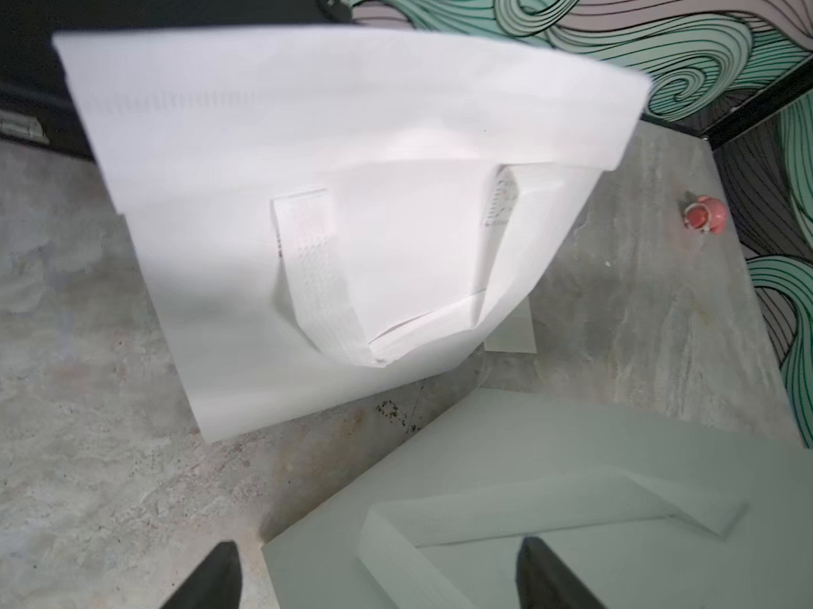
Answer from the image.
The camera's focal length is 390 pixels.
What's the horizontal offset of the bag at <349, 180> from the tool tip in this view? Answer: 1.2 centimetres left
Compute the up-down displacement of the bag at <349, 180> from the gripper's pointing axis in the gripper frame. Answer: 6.9 centimetres up
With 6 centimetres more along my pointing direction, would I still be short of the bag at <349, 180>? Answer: yep
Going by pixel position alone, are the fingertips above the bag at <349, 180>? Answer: nope
